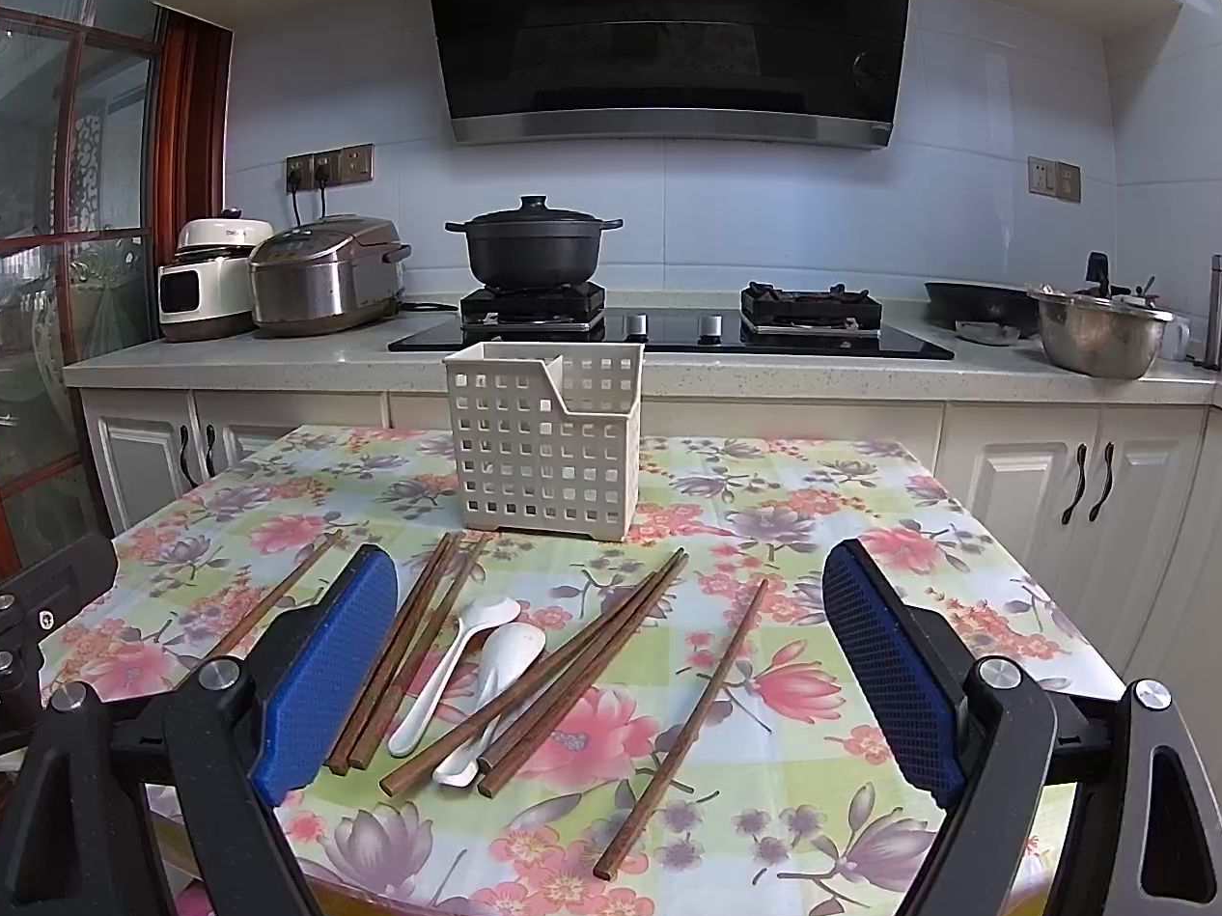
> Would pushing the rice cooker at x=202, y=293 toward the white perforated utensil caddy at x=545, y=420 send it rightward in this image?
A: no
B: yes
B
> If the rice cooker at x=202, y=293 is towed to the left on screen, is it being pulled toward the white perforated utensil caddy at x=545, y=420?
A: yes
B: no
B
